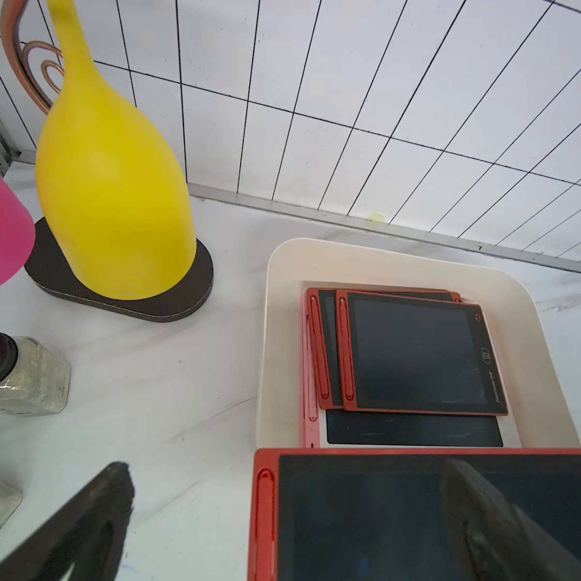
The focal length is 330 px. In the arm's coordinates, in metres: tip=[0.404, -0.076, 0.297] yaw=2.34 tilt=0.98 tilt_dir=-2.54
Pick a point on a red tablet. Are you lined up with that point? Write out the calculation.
Red tablet: at (339, 529)
Going straight down, the gripper lands at: (212, 478)
Offset right in the picture ≈ 0.057 m
Offset up in the picture ≈ -0.023 m
Picture right, in the arm's axes = (cos(yaw), sin(yaw)) = (cos(2.34), sin(2.34)) = (-0.696, 0.718)
Picture up, in the arm's axes = (-sin(yaw), cos(yaw)) = (-0.718, -0.696)
Move = offset right × picture right + offset up × picture up = 0.057 × (-0.696, 0.718) + (-0.023) × (-0.718, -0.696) = (-0.023, 0.057) m
Goal = tip + move = (0.404, -0.076) + (-0.023, 0.057) = (0.381, -0.019) m
Length of the move = √((-0.023)² + 0.057²) = 0.061 m
Lined up (within 0.02 m)? 0.061 ≥ 0.02, so no
